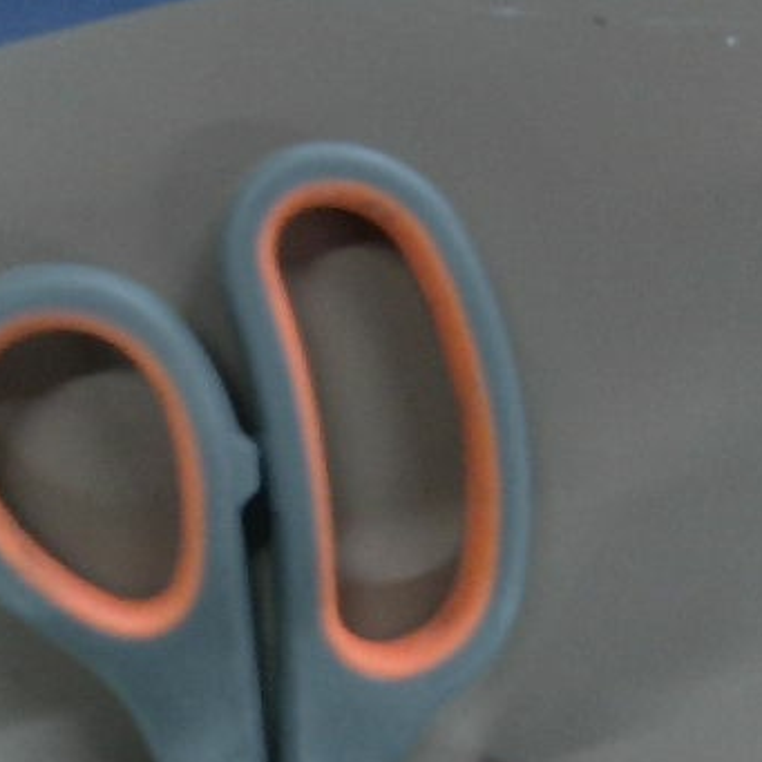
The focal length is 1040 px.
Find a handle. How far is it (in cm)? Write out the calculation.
Position in the image: (356, 693)
Opposite edges: (276, 547), (529, 520)
Size in the image = √((529 - 276)² + (547 - 520)²) = 254 px
Actual size ≈ 3.5 cm
Distance = focal length · actual size / size in the image = 1040 · 3.5 / 254 = 14.3 cm
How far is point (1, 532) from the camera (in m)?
0.135
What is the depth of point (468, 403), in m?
0.140
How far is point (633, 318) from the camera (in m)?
0.142
